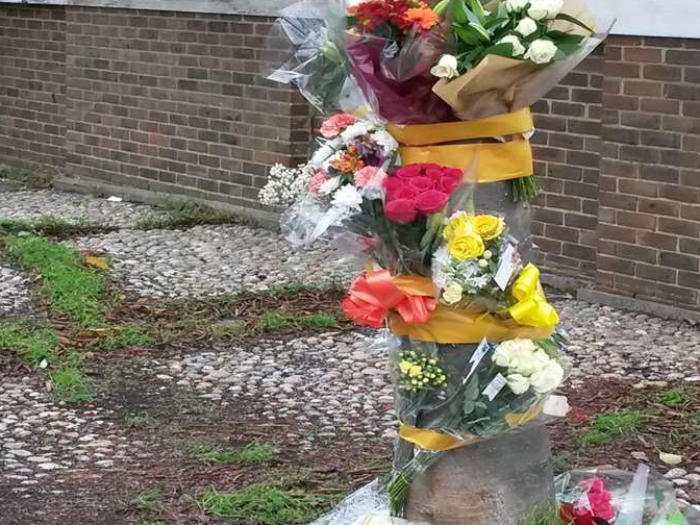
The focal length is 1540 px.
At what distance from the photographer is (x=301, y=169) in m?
4.28

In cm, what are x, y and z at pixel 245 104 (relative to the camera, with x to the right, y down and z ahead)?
(-77, -117, 1155)

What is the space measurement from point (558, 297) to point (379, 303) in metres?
4.76

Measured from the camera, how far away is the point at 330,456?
573 cm

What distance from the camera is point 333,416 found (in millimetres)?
6341

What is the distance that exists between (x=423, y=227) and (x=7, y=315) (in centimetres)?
457

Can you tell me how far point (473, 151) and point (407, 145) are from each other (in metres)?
0.19

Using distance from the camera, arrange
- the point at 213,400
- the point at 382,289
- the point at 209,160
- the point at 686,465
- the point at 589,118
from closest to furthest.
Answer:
the point at 382,289 < the point at 686,465 < the point at 213,400 < the point at 589,118 < the point at 209,160

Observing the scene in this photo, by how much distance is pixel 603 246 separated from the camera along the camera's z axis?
8.55m

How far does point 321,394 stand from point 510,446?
241 cm

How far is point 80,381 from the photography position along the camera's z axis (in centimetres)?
677

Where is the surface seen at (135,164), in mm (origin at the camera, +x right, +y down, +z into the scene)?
(-1715, -802, 12714)

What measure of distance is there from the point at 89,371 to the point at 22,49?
761cm

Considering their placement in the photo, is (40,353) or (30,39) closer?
(40,353)

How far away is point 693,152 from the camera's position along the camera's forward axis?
7.97 meters

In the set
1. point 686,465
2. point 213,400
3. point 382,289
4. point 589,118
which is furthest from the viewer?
point 589,118

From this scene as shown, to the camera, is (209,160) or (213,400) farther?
(209,160)

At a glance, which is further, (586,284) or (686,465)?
(586,284)

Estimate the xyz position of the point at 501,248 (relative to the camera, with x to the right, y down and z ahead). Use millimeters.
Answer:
(404, -37, 4100)

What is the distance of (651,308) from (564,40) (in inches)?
176

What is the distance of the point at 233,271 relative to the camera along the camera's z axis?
9539 mm

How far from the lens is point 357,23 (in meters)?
4.08

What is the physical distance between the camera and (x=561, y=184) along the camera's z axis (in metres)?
8.86
